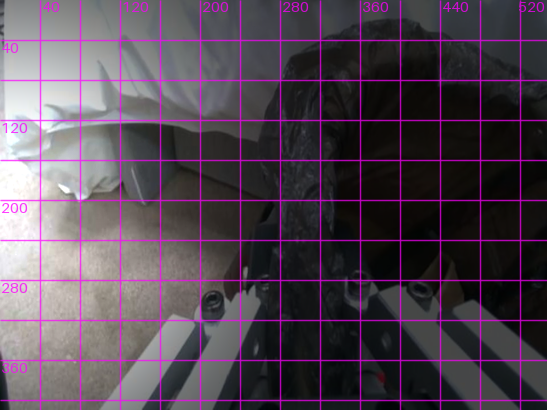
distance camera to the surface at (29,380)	0.48 m
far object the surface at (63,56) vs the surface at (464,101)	the surface at (63,56)
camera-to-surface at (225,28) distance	0.35 m
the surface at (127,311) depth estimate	0.55 m
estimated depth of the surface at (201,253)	0.63 m
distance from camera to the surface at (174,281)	0.59 m
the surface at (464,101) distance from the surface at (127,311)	0.59 m
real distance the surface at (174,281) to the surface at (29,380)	0.26 m
